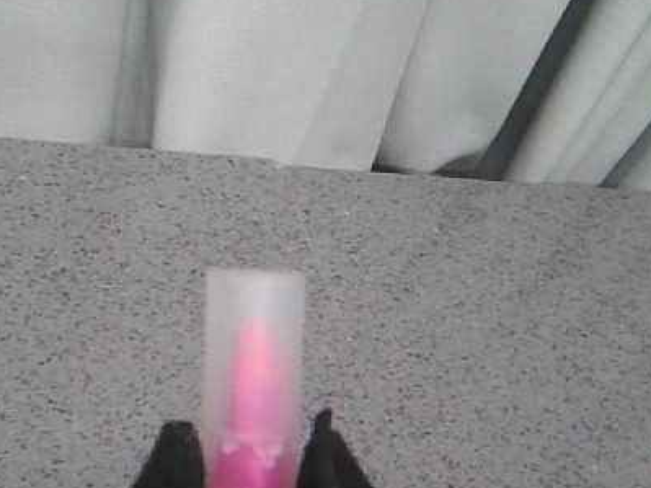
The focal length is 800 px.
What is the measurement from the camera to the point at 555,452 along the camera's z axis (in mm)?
347

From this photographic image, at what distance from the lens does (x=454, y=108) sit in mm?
490

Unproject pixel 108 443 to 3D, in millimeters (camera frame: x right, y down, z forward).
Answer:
(-74, 68, 268)

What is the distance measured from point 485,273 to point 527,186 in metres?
0.103

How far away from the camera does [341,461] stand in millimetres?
102

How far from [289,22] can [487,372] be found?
17.9cm

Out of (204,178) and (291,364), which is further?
(204,178)

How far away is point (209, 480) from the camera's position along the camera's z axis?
9.9cm

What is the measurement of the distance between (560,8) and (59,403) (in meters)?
0.336

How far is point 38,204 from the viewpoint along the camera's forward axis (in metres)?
0.334

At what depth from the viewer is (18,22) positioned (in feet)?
1.031

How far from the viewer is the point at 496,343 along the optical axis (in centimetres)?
38.4

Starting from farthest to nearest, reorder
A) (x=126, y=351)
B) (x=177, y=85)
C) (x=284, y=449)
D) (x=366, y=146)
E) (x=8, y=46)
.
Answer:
1. (x=366, y=146)
2. (x=177, y=85)
3. (x=8, y=46)
4. (x=126, y=351)
5. (x=284, y=449)

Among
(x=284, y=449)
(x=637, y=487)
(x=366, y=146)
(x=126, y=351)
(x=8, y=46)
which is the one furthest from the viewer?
(x=366, y=146)

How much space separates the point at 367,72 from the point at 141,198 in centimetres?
12.5

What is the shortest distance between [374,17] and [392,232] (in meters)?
0.109

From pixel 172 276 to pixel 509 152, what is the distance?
277 millimetres

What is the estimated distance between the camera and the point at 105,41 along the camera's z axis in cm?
34.6

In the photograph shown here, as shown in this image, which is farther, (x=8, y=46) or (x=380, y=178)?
(x=380, y=178)

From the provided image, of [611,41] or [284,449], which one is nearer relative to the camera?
[284,449]

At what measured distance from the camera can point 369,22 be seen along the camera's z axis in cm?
36.6

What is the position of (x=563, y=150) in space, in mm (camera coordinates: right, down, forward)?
(146, -57, 515)

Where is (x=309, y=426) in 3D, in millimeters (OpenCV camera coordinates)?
(-6, 69, 305)
